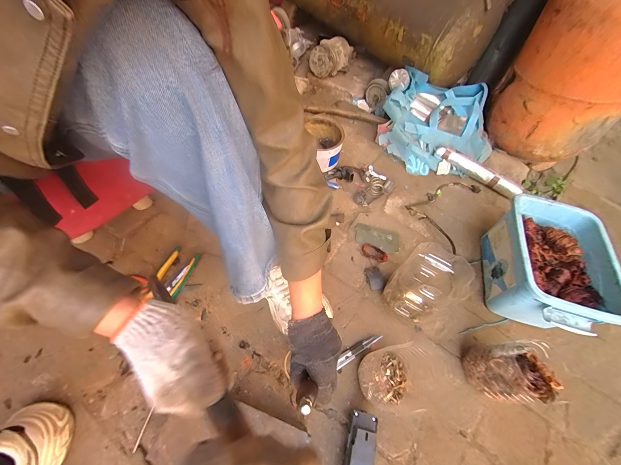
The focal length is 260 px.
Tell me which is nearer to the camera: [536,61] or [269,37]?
[269,37]

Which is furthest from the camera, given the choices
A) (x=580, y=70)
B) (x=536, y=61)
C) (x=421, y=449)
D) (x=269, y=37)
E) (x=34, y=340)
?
(x=536, y=61)

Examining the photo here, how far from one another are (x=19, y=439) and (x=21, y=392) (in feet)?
0.460

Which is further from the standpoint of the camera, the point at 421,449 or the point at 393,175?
the point at 393,175

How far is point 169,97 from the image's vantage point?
215 mm

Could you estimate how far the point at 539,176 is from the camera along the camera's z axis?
2.805 feet

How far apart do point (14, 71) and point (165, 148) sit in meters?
0.105

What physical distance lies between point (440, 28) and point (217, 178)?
83.0 cm

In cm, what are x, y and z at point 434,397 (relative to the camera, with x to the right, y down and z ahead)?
(24.0, 32.2, 51.4)

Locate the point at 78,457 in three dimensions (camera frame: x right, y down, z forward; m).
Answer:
(-0.380, 0.369, 0.434)

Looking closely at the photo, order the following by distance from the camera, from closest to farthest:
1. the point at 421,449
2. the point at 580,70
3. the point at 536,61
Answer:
1. the point at 421,449
2. the point at 580,70
3. the point at 536,61

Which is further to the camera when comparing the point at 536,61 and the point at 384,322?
the point at 536,61

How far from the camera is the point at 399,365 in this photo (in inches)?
20.34

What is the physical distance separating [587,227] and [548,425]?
0.405 m

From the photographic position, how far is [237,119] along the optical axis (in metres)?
0.273

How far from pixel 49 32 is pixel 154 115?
0.275 feet

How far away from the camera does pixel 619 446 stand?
493 mm

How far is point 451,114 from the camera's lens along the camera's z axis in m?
0.843

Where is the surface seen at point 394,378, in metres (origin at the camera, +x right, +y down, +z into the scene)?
(0.162, 0.280, 0.508)

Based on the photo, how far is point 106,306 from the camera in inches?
9.61

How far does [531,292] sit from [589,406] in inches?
10.98

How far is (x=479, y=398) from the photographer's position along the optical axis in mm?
522

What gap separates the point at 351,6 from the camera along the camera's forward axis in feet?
2.824
